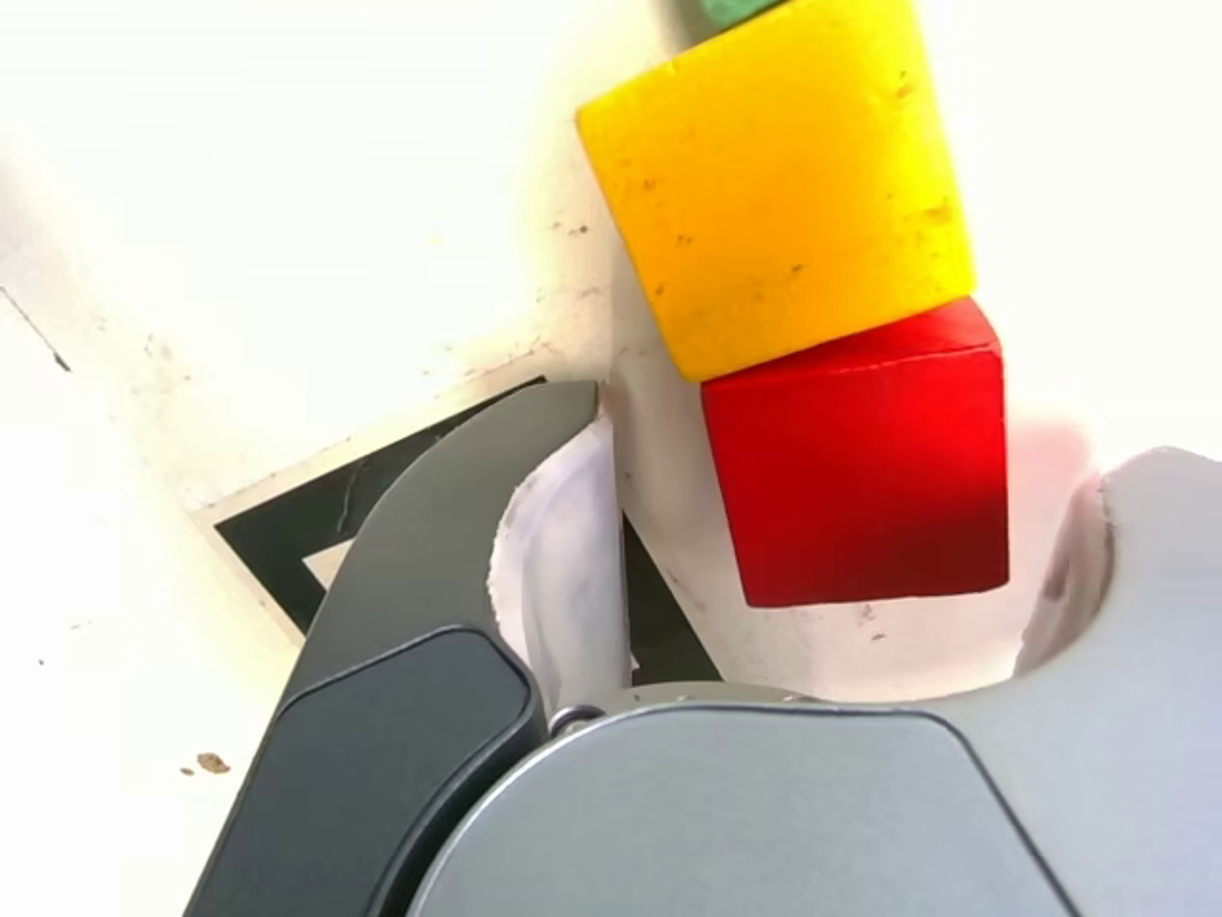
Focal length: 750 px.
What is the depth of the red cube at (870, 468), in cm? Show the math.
Physical size ≈ 3.9 cm
Edges: (724, 501), (1006, 438)
Size in the image = sqrt((1006 - 724)^2 + (501 - 438)^2) = 289 px
Distance = focal length * physical size / size in the image = 750 * 3.9 / 289 = 10.1 cm
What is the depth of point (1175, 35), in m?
0.107
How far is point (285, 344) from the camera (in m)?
0.164
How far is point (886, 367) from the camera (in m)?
0.098
